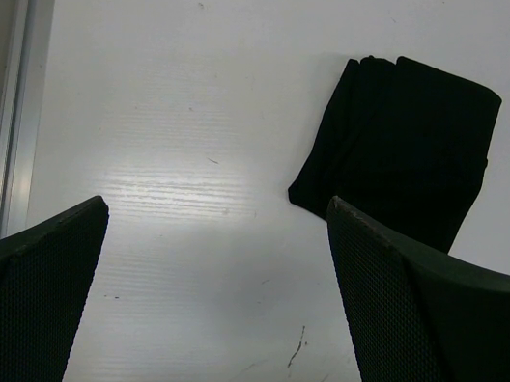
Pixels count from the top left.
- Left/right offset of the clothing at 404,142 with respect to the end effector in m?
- right by 0.179 meters
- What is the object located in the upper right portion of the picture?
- It is a folded piece of black fabric.
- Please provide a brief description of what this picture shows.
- A folded black cloth lies on a pale, marked surface, with two dark gripper fingers at the lower edge and a metallic strip at the left.
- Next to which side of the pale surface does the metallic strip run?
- Its left side
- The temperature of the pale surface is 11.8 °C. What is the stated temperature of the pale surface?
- 11.8 °C
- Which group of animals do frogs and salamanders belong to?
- Amphibians
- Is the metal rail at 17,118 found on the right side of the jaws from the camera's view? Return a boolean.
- false
